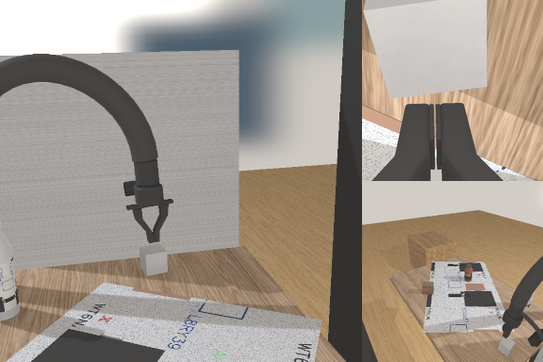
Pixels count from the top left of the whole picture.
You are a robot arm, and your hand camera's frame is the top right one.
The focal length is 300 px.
Question: quick q: the cube near 428,32 under 9 cm from the cam? Write 1 for yes and 0 for no.
Answer: 0

Question: Which is nearer to the camera, would you say: the surface at 446,90 or the surface at 492,156?
Answer: The surface at 446,90.

Question: distance from camera to the surface at 399,74?
Answer: Approximately 12.5 cm.

Question: Checking: how far is the surface at 509,44 from my camera right now?
Answer: Approximately 17.4 cm.

Question: please estimate depth for the surface at 476,61
Answer: Approximately 12.5 cm.

